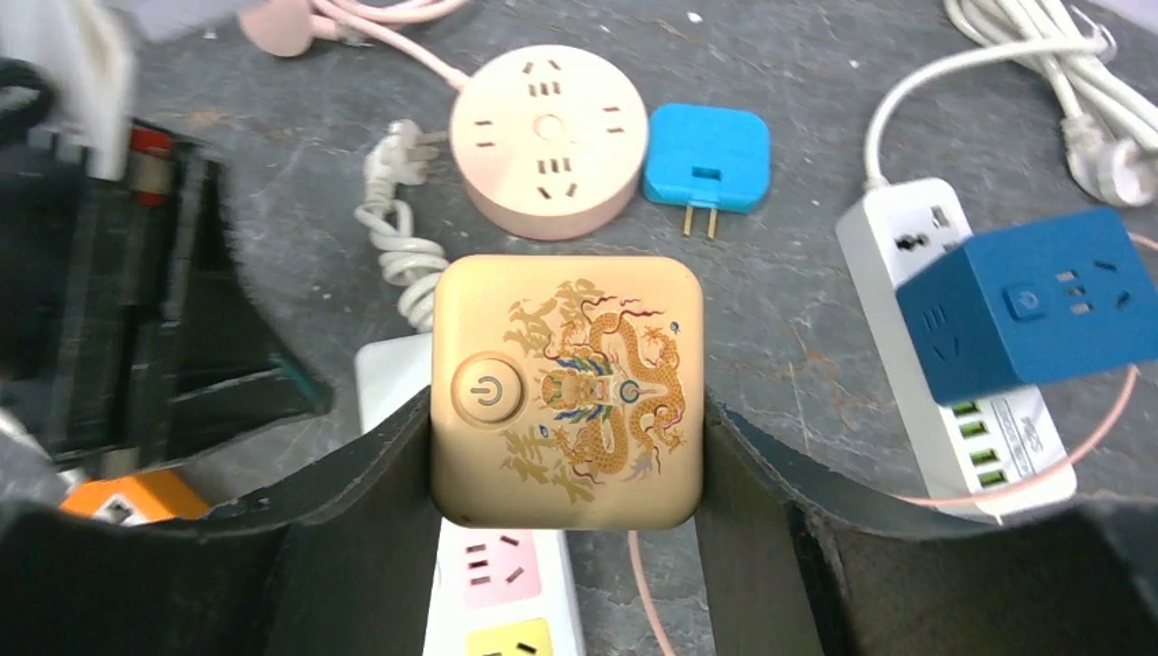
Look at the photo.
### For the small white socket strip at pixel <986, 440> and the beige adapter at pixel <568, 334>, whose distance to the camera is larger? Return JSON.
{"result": "small white socket strip"}

